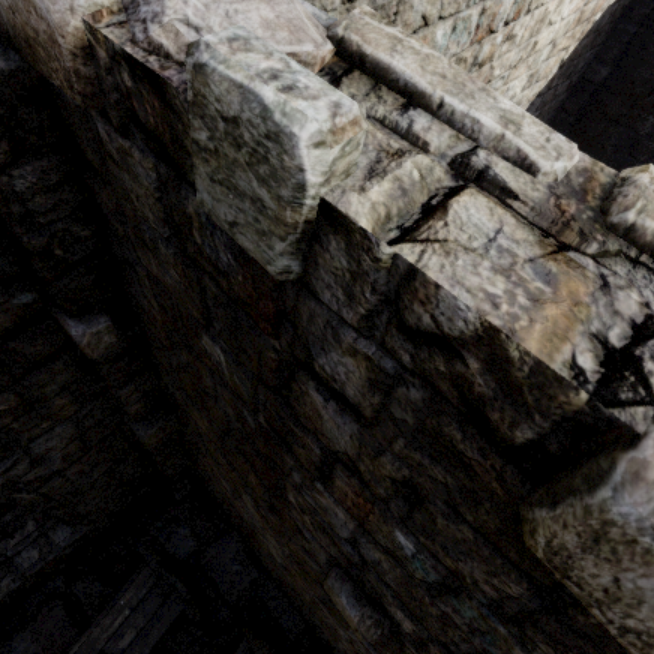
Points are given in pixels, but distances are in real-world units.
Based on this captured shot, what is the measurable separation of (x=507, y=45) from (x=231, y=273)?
16.9 ft

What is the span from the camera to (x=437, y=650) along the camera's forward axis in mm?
2460

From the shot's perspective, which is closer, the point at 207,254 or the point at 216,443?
the point at 207,254

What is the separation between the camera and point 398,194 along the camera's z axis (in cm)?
101

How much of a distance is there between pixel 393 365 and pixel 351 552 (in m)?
1.74

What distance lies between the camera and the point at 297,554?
3.48m

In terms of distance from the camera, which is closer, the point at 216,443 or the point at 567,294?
the point at 567,294

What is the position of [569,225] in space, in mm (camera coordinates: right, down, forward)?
(502, -217, 1042)

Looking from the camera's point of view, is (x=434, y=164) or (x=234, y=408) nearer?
(x=434, y=164)

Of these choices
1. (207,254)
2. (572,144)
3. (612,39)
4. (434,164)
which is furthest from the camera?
(612,39)

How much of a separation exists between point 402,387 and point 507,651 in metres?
1.23

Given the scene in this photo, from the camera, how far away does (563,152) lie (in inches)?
44.6

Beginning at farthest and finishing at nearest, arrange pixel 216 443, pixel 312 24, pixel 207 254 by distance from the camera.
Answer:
pixel 216 443
pixel 207 254
pixel 312 24

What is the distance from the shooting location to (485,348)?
92 centimetres

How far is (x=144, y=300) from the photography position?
258 cm

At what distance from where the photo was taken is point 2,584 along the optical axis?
523cm

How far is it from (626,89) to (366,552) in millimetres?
9875

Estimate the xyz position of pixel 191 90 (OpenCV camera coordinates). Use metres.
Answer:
(-0.30, -0.52, 0.99)

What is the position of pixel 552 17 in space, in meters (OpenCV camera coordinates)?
(2.60, -3.62, 5.58)

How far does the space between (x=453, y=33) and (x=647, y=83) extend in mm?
6546

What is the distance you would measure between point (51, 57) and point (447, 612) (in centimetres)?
245

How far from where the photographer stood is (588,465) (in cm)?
86

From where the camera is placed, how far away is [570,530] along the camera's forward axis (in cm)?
90
